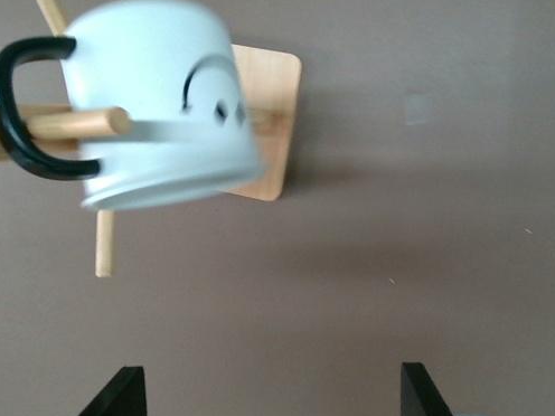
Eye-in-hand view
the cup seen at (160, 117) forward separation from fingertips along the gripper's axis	41mm
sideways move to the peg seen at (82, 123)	left by 72mm
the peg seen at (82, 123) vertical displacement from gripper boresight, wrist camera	up by 95mm
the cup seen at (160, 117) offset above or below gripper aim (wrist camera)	up by 101mm
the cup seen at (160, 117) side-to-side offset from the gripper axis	left by 55mm
